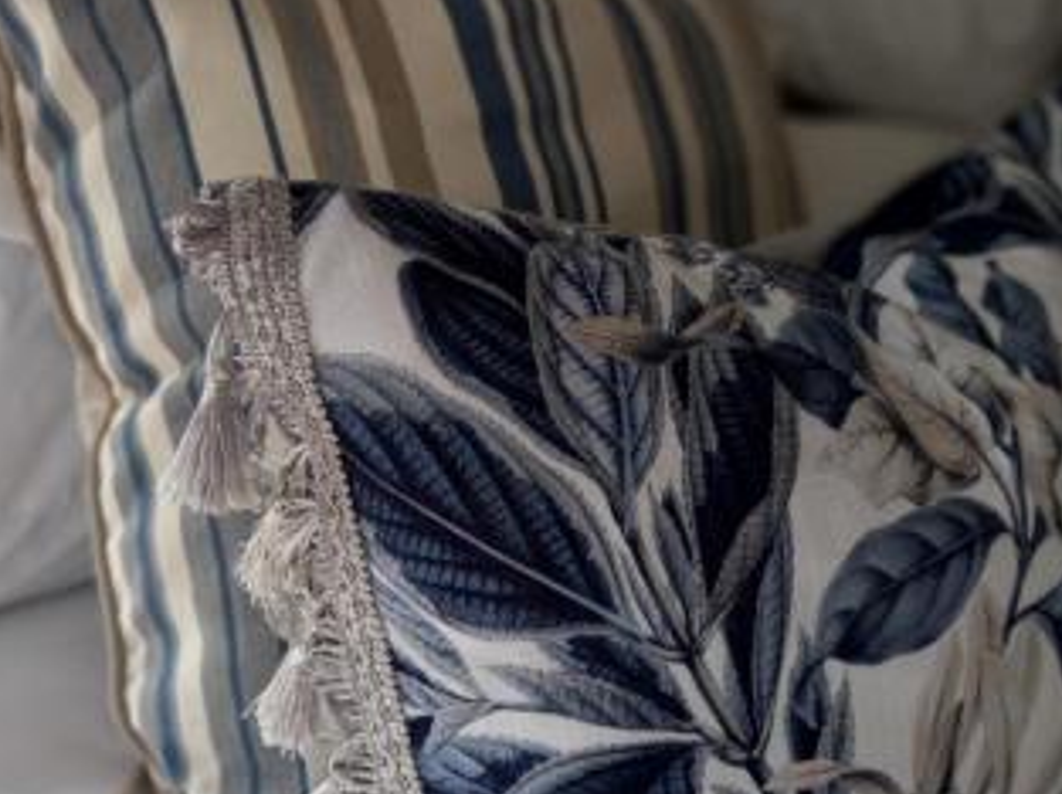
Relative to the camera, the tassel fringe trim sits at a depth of seventy-four centimetres.
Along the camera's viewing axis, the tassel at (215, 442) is seventy-five centimetres out.
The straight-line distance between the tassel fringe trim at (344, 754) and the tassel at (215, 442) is eleven centimetres.
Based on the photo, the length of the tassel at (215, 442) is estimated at six centimetres.
